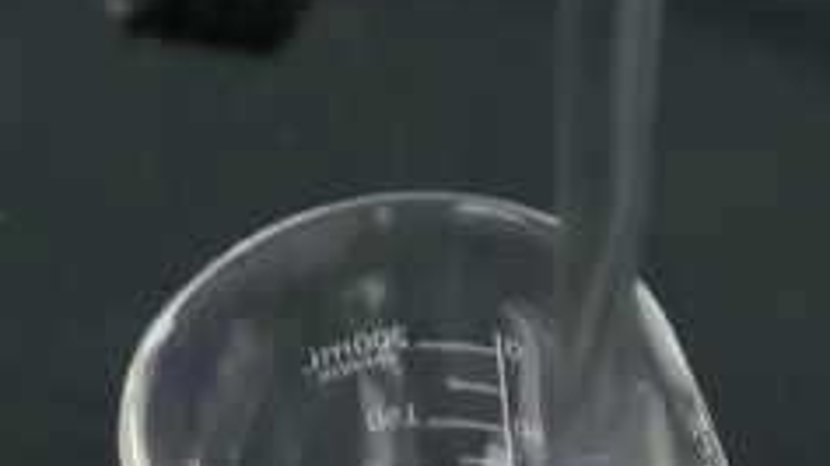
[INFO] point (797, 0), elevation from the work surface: 0 mm
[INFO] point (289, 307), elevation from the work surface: 85 mm
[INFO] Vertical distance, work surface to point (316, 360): 74 mm
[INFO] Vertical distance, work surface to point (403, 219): 95 mm
